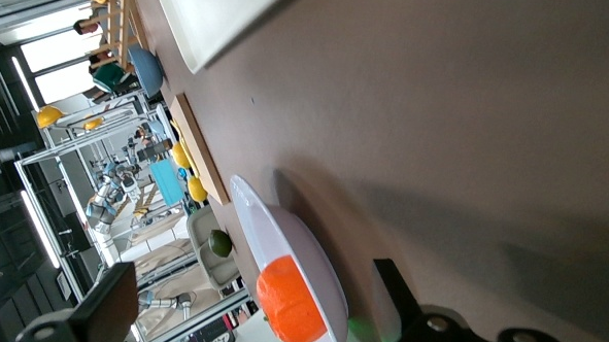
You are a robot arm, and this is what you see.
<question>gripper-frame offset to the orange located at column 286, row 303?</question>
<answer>right: 1.6 centimeters, down: 10.6 centimeters, forward: 14.5 centimeters</answer>
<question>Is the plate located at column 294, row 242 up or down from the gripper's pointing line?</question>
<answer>down</answer>
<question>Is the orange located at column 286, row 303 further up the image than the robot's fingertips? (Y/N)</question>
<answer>N</answer>
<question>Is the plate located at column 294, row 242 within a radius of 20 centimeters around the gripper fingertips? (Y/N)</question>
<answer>Y</answer>
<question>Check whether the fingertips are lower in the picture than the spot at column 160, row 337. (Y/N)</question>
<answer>N</answer>
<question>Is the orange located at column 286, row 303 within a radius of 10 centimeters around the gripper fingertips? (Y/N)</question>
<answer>N</answer>
